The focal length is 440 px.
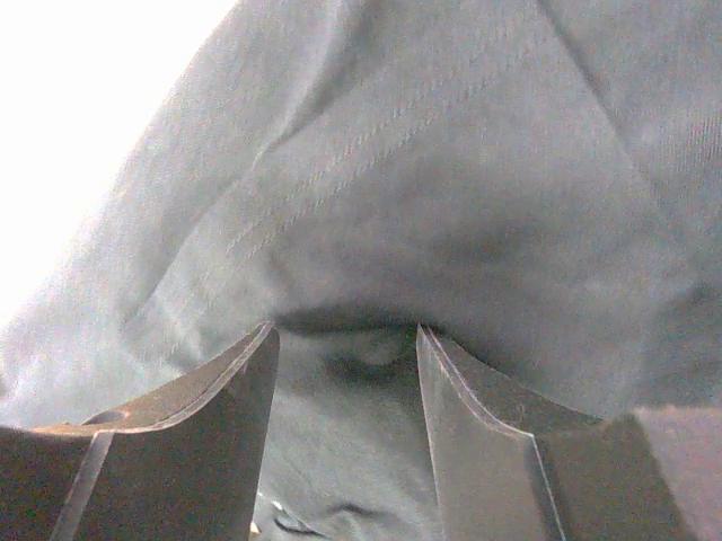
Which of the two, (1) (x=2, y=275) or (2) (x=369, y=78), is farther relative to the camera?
(1) (x=2, y=275)

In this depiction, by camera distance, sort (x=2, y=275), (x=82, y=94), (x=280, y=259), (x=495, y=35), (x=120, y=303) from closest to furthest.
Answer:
(x=495, y=35) < (x=280, y=259) < (x=82, y=94) < (x=120, y=303) < (x=2, y=275)

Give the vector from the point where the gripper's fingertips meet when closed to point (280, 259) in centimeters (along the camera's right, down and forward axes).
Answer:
(-2.1, -2.4, -0.7)

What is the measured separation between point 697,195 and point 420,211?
6.9cm

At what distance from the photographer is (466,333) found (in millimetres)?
138

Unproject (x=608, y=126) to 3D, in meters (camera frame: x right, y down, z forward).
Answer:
(0.061, -0.037, 0.110)

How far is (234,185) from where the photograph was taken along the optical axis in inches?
5.81

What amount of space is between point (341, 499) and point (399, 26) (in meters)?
0.18

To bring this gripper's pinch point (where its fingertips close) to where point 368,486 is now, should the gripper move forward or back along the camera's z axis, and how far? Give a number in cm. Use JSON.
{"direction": "forward", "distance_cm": 2.7}

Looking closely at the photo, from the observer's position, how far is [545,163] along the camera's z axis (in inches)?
4.50

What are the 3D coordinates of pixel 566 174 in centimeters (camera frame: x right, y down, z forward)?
(5.3, -2.6, 11.4)

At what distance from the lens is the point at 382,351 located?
15.1cm

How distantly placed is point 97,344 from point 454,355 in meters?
0.17

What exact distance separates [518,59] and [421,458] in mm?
132

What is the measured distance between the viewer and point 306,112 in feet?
0.43

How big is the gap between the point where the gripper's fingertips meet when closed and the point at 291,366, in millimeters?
29

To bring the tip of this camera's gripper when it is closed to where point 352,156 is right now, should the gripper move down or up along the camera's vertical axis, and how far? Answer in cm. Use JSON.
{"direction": "up", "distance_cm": 5.3}

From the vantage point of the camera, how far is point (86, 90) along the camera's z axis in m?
0.16

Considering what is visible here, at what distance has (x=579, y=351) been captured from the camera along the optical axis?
0.13 m

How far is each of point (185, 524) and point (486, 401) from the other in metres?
0.06

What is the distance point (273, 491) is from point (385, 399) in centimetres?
8.4

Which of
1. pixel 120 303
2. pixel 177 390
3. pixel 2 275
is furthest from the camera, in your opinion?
pixel 2 275

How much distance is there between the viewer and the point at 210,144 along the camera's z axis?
14.8cm

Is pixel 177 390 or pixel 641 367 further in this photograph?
pixel 641 367

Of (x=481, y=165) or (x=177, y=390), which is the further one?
(x=481, y=165)

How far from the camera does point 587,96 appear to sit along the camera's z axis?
0.358ft

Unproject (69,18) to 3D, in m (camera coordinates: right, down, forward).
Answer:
(-0.107, -0.093, 0.159)
